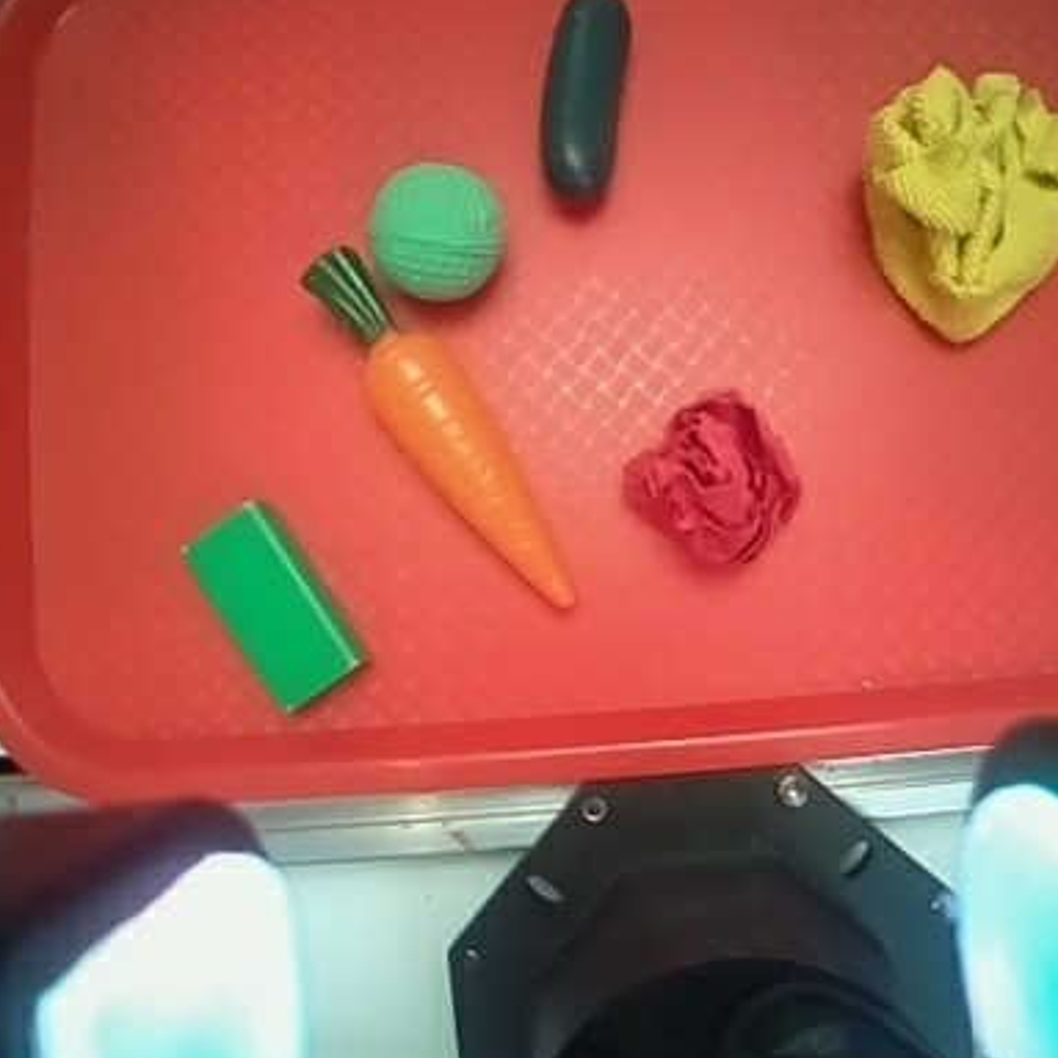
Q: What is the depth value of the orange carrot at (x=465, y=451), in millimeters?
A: 268 mm.
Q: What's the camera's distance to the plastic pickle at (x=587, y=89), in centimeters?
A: 27.6 cm.
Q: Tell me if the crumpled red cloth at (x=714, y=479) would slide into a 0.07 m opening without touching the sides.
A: Yes.
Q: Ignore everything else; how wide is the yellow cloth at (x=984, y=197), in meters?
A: 0.077 m.
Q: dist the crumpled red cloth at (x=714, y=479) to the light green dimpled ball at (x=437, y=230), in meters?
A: 0.108 m.
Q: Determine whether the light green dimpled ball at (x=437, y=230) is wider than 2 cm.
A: Yes.
